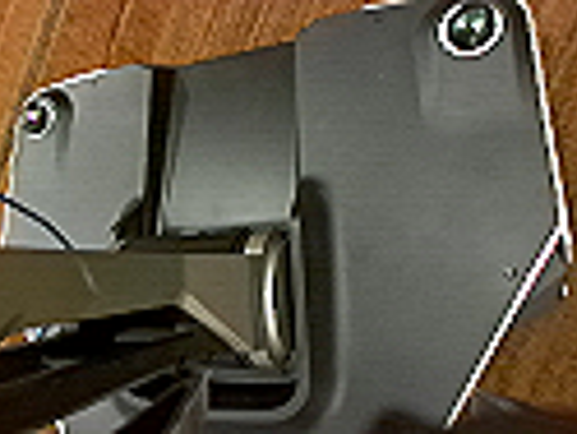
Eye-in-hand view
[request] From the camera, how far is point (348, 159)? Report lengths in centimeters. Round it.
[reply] 42cm
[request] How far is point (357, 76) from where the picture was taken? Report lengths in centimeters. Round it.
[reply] 43cm
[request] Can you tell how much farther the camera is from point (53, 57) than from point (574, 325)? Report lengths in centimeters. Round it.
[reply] 32cm
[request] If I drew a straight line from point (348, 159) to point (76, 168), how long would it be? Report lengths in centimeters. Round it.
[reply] 35cm
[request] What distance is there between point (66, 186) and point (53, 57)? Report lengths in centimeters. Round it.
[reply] 54cm
